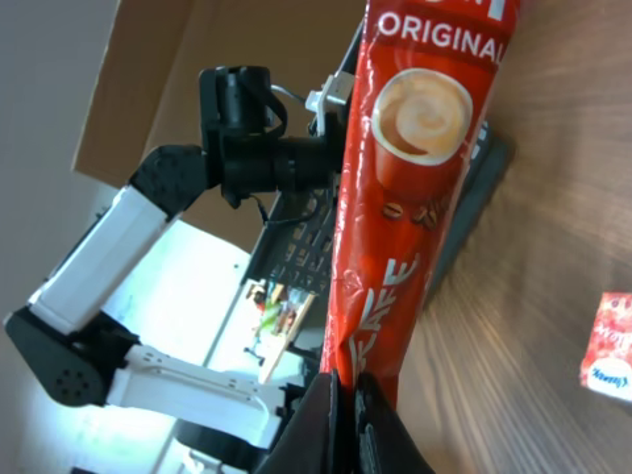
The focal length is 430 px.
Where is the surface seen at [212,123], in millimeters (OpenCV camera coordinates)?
(-101, -113, 431)

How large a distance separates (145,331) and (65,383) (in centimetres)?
255.8

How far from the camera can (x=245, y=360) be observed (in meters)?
2.87

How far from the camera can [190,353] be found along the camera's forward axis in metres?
2.89

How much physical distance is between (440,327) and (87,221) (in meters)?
2.42

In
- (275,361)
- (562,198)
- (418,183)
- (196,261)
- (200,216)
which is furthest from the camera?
(196,261)

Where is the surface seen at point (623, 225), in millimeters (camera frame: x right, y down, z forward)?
(271, -10, 355)

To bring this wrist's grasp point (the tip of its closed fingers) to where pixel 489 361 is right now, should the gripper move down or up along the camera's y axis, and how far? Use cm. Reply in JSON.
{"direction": "down", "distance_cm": 10.2}

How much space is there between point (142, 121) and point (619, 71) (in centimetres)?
91.6

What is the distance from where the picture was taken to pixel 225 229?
1038 millimetres

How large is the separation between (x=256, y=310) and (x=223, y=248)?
43.1cm

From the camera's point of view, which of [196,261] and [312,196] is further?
[196,261]

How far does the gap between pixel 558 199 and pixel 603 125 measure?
9.0 cm

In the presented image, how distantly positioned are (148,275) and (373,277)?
2.85 metres

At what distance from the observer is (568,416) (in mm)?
328

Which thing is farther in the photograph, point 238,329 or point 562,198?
point 238,329

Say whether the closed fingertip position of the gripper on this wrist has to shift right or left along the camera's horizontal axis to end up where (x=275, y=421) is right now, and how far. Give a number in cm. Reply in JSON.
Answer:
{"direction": "left", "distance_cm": 5.3}

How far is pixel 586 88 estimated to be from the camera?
498mm

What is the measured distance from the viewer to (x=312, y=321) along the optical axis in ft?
7.45

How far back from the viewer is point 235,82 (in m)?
0.42

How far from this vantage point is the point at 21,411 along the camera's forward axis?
2.90m

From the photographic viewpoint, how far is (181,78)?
3.162 ft

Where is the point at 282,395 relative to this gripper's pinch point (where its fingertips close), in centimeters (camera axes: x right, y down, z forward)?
(-4.8, 16.4, 44.4)

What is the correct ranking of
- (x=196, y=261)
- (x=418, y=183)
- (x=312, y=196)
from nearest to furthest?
(x=418, y=183), (x=312, y=196), (x=196, y=261)

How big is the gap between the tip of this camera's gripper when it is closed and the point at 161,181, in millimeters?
378

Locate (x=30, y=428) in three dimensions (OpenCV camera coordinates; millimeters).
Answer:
(-1877, 1267, 2944)

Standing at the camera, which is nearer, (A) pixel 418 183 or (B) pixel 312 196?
(A) pixel 418 183
